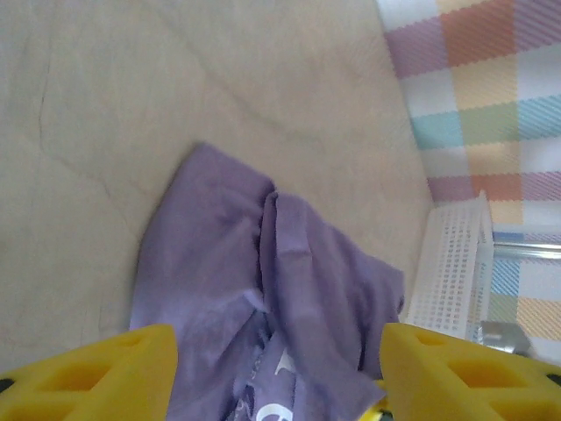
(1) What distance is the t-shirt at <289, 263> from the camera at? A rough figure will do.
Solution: 0.28 m
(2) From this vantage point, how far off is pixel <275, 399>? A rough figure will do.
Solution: 0.26 m
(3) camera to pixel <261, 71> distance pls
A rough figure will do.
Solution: 0.30 m
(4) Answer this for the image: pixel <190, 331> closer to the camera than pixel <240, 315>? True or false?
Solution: True
